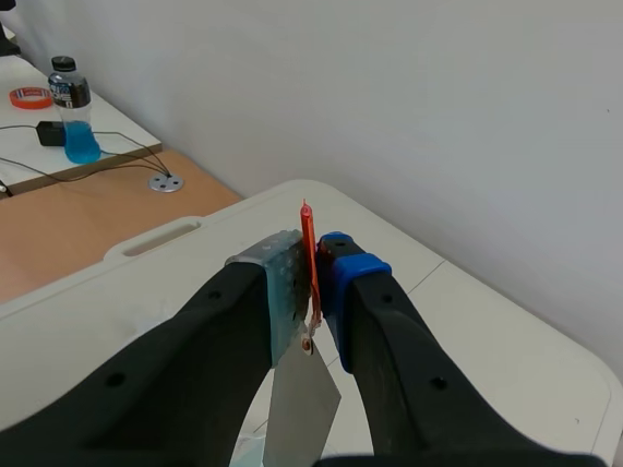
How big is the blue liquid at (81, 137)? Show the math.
True size: about 9.1 cm
Endpoints: (81, 121), (83, 162)
Apparent size = sqrt((83 - 81)^2 + (162 - 121)^2) = 41 px
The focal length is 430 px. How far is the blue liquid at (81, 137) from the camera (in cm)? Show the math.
Distance from the camera = focal length * true size / apparent size = 430 * 9.1 / 41 = 95.4 cm
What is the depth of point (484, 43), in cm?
53.3
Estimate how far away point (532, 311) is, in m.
0.660
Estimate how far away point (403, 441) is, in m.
0.064
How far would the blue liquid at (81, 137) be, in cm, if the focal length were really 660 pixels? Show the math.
Distance from the camera = focal length * true size / apparent size = 660 * 9.1 / 41 = 146.5 cm
